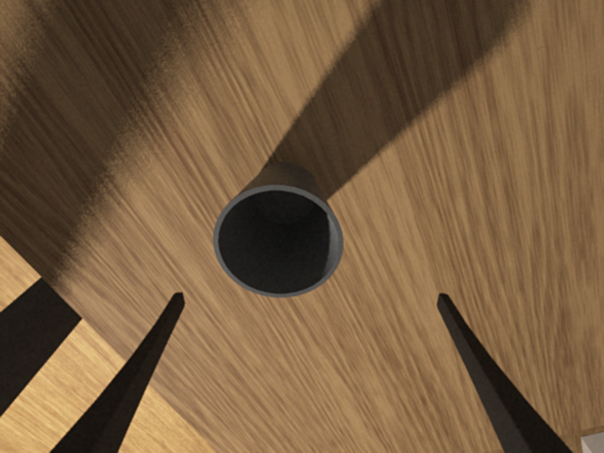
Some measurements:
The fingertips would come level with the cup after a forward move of 127 millimeters.
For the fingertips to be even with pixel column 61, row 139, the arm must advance 144 millimeters.
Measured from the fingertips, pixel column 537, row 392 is 386 millimeters away.
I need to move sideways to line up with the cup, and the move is 23 millimeters to the left.
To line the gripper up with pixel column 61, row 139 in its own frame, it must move 25 millimeters up.
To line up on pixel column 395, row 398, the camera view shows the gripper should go down.
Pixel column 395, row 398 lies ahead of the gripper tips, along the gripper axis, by 146 millimeters.
